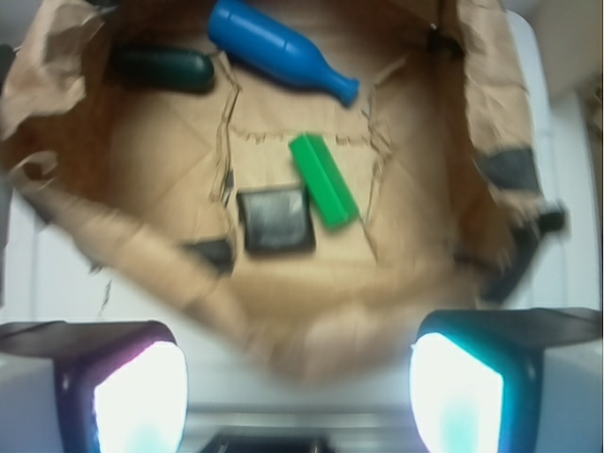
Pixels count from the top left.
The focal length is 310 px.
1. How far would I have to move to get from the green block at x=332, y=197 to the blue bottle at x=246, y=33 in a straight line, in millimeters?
126 mm.
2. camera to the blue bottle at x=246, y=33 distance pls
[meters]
0.205 m.
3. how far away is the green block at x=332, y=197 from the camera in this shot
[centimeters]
19.5 cm.
